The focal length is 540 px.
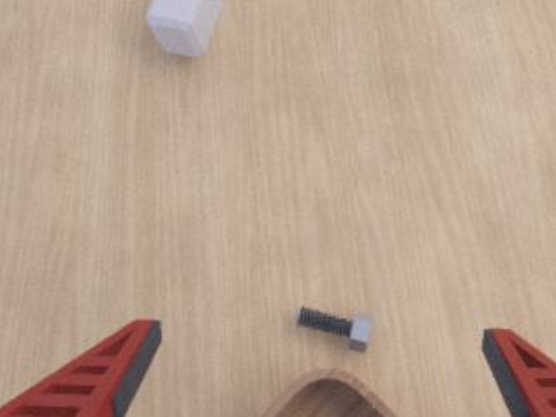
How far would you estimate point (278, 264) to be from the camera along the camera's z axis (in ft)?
0.73

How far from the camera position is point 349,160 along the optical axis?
0.766 feet

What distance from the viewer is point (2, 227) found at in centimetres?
24.5

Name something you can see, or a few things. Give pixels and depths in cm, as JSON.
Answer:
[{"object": "plug", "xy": [185, 6], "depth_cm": 23.7}, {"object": "bolt", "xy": [340, 326], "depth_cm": 20.5}]

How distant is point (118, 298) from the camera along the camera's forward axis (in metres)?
0.23

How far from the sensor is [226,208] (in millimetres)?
234

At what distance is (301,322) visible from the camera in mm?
207
